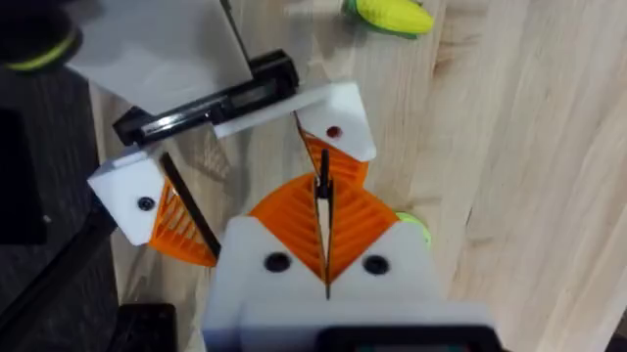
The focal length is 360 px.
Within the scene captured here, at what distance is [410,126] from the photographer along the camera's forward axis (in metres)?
0.412

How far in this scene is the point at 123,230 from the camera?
0.224 m

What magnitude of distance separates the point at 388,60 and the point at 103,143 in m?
0.315

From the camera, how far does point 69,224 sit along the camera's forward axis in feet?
4.365

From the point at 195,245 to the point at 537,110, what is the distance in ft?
1.330

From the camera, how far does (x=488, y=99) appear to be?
0.410 meters

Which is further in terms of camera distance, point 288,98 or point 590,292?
point 590,292

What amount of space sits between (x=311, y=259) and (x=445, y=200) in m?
0.348

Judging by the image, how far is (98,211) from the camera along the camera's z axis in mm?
347

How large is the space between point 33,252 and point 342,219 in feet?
5.392

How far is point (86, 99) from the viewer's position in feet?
3.813

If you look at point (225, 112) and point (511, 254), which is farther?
point (511, 254)

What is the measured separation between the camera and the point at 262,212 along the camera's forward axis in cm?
16.8

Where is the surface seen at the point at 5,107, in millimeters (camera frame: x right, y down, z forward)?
(-996, -203, 1140)

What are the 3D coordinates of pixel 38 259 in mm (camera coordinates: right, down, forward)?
(-1072, 343, 1373)

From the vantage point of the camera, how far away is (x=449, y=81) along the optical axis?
39.7 centimetres

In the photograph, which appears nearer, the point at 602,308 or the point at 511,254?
the point at 511,254

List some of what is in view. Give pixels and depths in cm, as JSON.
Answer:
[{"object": "vegetable", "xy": [390, 14], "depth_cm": 33.6}]
